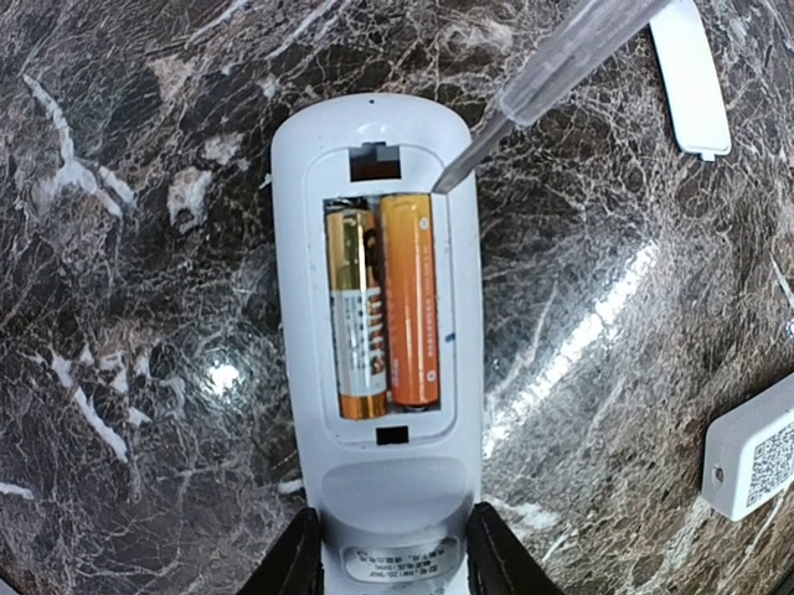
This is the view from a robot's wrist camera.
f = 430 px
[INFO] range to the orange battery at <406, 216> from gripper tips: 0.071m
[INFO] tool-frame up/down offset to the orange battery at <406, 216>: up 0.068m
